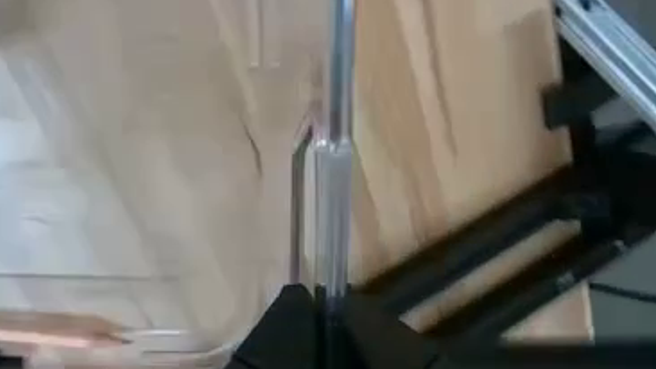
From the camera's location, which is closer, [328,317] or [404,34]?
[328,317]

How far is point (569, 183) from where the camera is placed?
362 mm

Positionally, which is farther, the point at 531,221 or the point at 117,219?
the point at 531,221

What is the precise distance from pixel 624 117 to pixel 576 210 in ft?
0.191

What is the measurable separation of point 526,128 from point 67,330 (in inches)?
10.72

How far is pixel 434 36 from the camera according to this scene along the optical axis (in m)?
0.307

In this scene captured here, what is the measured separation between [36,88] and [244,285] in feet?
0.432

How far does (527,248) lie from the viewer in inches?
14.04

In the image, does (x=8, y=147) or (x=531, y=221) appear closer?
(x=8, y=147)

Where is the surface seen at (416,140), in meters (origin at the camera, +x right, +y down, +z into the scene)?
(0.046, -0.023, 0.316)

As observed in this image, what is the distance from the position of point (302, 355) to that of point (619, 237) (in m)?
0.331

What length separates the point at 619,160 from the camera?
352 millimetres

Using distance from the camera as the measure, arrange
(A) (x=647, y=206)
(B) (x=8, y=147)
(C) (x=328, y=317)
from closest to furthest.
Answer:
(C) (x=328, y=317)
(B) (x=8, y=147)
(A) (x=647, y=206)

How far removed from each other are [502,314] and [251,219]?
16.8 centimetres

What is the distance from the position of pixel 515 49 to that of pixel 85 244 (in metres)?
0.249

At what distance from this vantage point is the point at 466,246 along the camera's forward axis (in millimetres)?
343

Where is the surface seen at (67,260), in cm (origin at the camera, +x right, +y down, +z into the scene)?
(-11.5, 3.3, 24.3)

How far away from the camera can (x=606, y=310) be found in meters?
0.424

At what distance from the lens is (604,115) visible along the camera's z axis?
350mm

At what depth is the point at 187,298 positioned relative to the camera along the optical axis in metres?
0.272

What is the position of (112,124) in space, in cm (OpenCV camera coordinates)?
(-9.2, -2.6, 24.0)

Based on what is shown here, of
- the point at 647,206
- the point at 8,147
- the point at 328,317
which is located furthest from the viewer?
the point at 647,206

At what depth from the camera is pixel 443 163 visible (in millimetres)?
329
